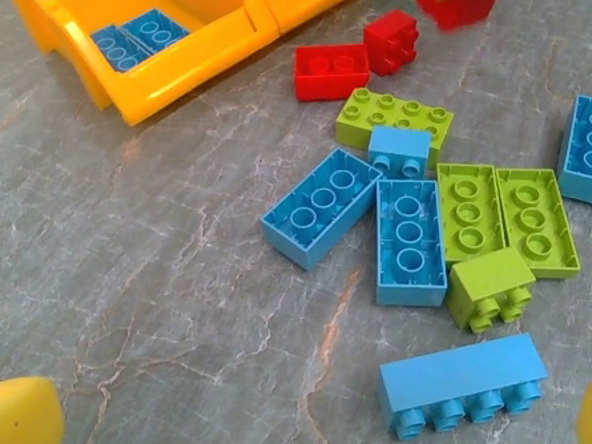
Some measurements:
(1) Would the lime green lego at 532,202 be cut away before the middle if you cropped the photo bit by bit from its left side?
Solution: no
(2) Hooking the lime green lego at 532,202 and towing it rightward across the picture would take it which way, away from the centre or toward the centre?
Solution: away from the centre
